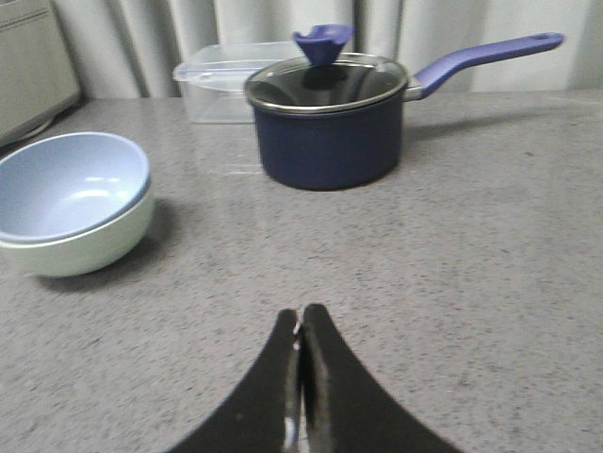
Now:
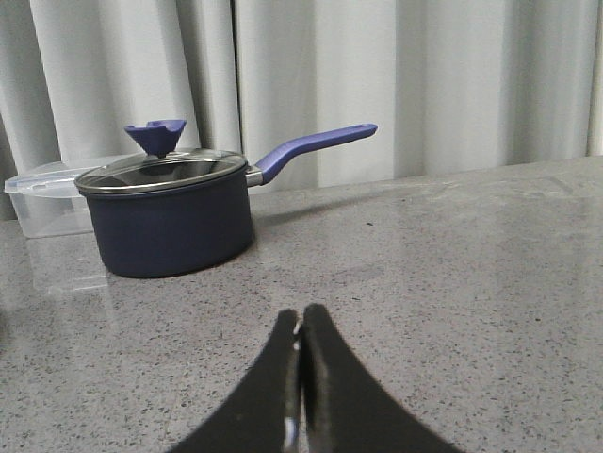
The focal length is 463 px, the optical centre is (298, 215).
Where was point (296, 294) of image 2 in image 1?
[443, 234]
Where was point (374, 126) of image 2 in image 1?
[560, 38]
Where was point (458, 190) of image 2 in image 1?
out of view
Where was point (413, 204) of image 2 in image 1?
[585, 131]
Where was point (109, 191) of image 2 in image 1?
[275, 108]
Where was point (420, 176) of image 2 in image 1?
[599, 89]
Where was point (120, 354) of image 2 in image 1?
[284, 269]
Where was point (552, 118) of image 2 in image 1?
out of view
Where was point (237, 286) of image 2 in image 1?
[385, 213]
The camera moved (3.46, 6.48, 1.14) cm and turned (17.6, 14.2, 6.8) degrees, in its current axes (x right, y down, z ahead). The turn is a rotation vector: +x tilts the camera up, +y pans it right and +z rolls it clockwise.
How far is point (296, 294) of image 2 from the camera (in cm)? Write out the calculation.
Same point in image 1: (443, 234)
Lens distortion: small
Corrected for the turn = (443, 234) rotated by (-17.6, -14.2, -6.8) degrees = (338, 368)
Shift in y = 368 - 294 = 74 px
Pixels from centre = 368 - 215 = 153 px
Depth = (focal length · move down - pixels from centre · move ahead) / shift = (463 · 6.48 - 153 · 1.14) / 74 = (3000.24 - 174.42) / 74 = 2825.82 / 74 = 38.2 cm
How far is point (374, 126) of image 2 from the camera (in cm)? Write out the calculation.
Same point in image 1: (560, 38)
Lens distortion: small
Corrected for the turn = (560, 38) rotated by (-17.6, -14.2, -6.8) degrees = (402, 179)
Shift in y = 179 - 126 = 53 px
Pixels from centre = 179 - 215 = -36 px
Depth = (focal length · move down - pixels from centre · move ahead) / shift = (463 · 6.48 - (-36) · 1.14) / 53 = (3000.24 - (-41.04)) / 53 = 3041.28 / 53 = 57.4 cm
